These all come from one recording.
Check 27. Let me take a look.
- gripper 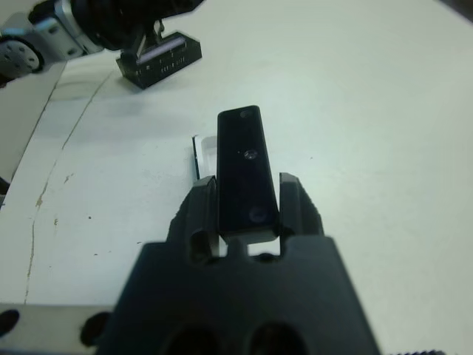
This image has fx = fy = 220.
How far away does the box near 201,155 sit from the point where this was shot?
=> About 22.2 cm
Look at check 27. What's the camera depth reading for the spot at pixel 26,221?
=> About 20.9 cm
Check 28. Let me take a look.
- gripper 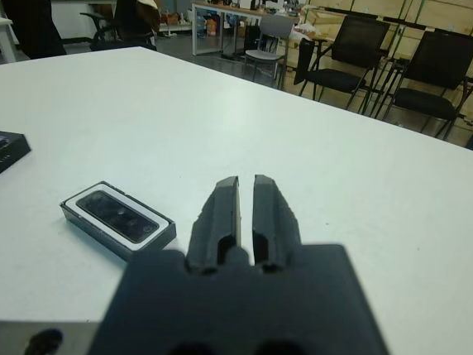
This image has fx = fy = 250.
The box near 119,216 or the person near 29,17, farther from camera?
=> The person
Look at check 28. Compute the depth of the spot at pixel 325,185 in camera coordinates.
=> About 34.8 cm
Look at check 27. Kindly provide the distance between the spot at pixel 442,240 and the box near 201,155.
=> About 24.0 cm
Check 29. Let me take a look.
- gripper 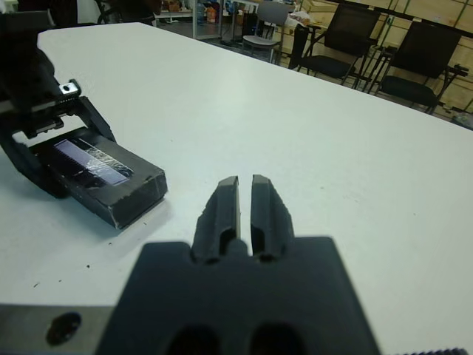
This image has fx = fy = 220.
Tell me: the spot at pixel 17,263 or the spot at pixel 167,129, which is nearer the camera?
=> The spot at pixel 17,263
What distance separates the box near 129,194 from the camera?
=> About 17.2 cm
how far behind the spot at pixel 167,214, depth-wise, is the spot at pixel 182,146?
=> About 7.7 cm
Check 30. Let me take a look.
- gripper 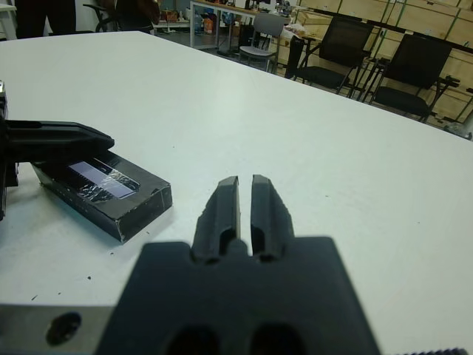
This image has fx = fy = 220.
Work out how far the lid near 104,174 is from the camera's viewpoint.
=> About 18.8 cm
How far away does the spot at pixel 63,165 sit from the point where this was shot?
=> About 18.9 cm
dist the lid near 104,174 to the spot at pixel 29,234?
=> About 6.9 cm
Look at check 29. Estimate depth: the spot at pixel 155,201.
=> About 20.3 cm
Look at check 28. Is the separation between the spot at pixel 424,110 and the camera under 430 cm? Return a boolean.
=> True
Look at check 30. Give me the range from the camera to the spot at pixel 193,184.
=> About 23.5 cm
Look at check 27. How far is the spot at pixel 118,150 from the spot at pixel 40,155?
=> About 9.2 cm
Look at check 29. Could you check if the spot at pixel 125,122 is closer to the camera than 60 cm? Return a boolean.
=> True
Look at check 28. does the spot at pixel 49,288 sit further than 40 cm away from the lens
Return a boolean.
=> False
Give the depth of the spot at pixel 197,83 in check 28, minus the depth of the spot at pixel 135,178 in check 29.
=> 47.0 cm
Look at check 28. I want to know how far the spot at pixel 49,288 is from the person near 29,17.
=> About 189.8 cm
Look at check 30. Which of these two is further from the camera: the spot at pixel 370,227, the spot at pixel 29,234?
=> The spot at pixel 370,227
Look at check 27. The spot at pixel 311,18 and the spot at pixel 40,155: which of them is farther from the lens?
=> The spot at pixel 311,18
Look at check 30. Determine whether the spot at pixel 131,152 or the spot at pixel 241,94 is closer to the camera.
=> The spot at pixel 131,152
